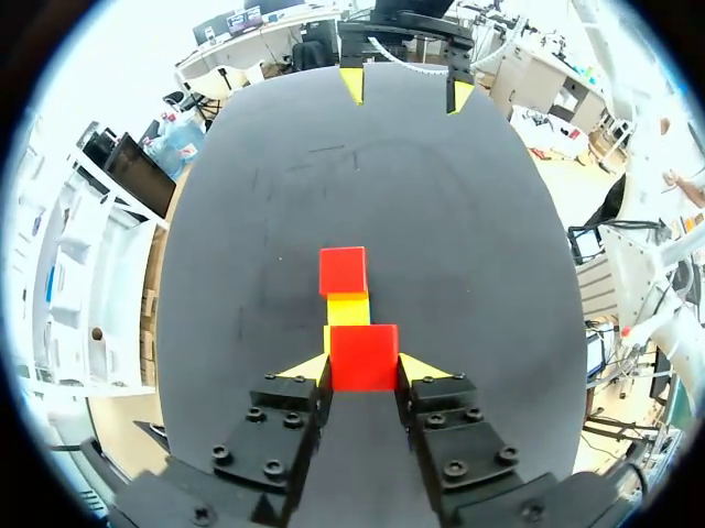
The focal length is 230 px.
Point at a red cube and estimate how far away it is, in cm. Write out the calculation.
Position in the image: (364, 351)
Endpoints: (329, 358), (398, 358)
Size in pixels = 398 - 329 = 69 px
Real size ~ 3.1 cm
Distance from the camera = focal length * real size / size in pixels = 230 * 3.1 / 69 = 10.3 cm
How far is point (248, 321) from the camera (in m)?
0.26
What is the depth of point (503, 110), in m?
1.34
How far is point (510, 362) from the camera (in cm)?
22.8
